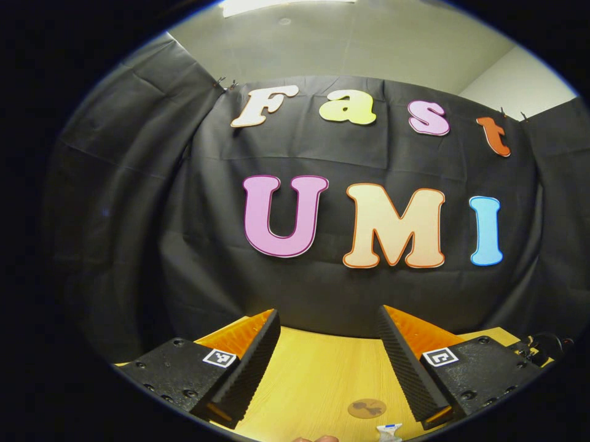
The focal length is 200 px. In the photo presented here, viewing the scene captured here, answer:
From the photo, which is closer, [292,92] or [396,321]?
[396,321]

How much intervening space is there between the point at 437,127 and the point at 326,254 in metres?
0.699

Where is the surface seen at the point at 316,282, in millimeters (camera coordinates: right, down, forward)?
(65, 224, 598)

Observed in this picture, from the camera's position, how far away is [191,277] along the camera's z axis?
2.258 feet

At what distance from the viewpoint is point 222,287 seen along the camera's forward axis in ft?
2.261

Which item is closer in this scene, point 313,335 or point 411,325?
point 411,325

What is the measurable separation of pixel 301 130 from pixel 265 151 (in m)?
0.159

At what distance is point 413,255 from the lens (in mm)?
514

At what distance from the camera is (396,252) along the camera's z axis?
1.740 feet

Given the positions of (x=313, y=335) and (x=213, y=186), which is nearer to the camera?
(x=313, y=335)

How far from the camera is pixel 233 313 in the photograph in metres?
0.683

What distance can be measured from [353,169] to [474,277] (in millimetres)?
607

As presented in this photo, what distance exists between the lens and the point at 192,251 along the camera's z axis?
70.1 cm

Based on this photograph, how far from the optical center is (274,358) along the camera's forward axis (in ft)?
1.392

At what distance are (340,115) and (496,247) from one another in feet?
2.719

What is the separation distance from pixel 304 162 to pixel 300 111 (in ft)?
0.907

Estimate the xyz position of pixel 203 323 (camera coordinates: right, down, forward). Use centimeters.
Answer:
(-42.6, 48.9, 68.2)

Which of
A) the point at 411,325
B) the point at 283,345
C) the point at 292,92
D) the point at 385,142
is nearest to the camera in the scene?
the point at 411,325

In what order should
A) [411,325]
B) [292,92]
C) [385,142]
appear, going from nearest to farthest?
1. [411,325]
2. [385,142]
3. [292,92]

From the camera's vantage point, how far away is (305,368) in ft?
1.269

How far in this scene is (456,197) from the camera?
1.584 ft

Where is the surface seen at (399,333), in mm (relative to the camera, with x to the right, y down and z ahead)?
(58, 75, 85)

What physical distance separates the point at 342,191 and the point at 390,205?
15.6 centimetres
